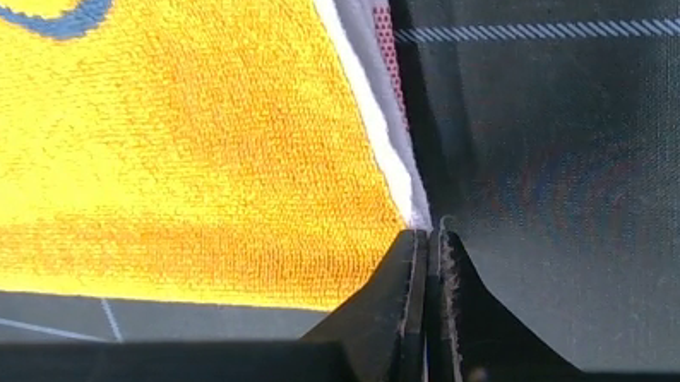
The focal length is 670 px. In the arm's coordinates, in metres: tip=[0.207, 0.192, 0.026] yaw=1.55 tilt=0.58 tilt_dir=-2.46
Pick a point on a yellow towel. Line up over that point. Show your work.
Yellow towel: at (137, 112)
Going straight down, the gripper lands at: (455, 219)
Gap right in the image ≈ -0.077 m
Gap up in the image ≈ 0.022 m
Image right, in the arm's axes = (cos(yaw), sin(yaw)) = (cos(1.55), sin(1.55)) = (0.021, 1.000)
Image up, in the arm's axes = (-sin(yaw), cos(yaw)) = (-1.000, 0.021)
Move = gap right × image right + gap up × image up = -0.077 × (0.021, 1.000) + 0.022 × (-1.000, 0.021) = (-0.024, -0.077) m
Goal = tip + move = (0.207, 0.192) + (-0.024, -0.077) = (0.183, 0.115) m
Length of the move = √((-0.024)² + (-0.077)²) = 0.081 m
Lined up already (within 0.02 m)? 0.081 ≥ 0.02, so no
